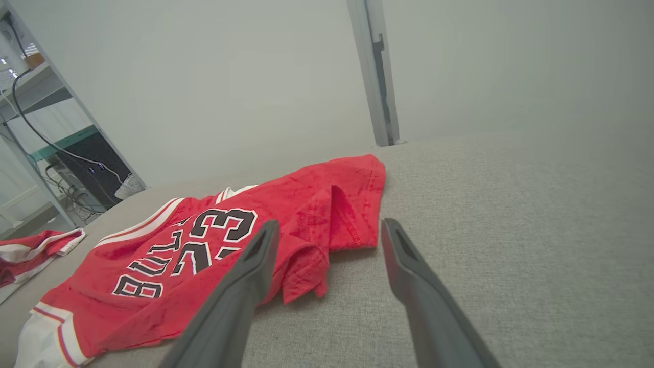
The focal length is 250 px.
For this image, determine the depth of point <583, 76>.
Approx. 52.2 centimetres.
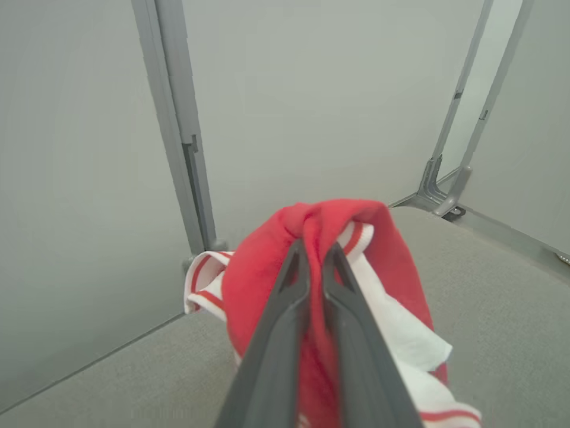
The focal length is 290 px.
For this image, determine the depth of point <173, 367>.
Approx. 35.3 centimetres.
